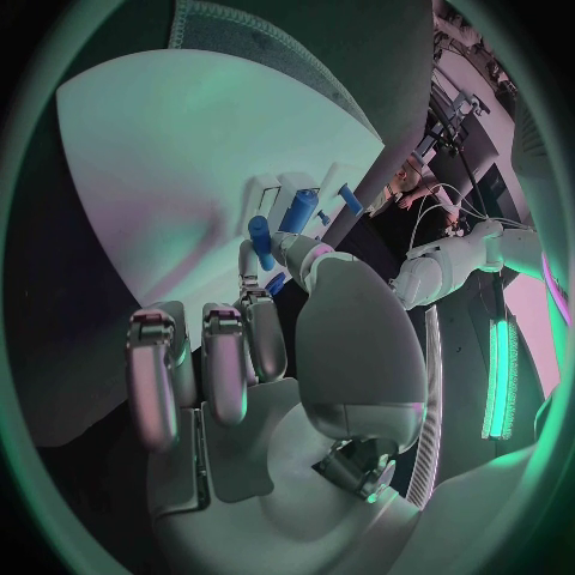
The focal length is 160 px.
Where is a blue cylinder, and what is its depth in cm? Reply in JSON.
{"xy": [298, 215], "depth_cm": 14.9}
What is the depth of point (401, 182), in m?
1.213
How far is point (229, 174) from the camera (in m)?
0.096
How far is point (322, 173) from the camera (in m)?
0.170
